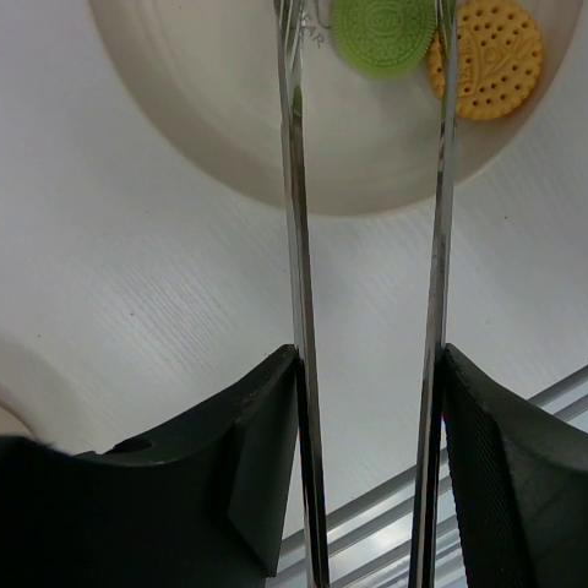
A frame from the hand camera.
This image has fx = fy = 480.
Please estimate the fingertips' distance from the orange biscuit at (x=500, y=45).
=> Close to 5.5 inches.
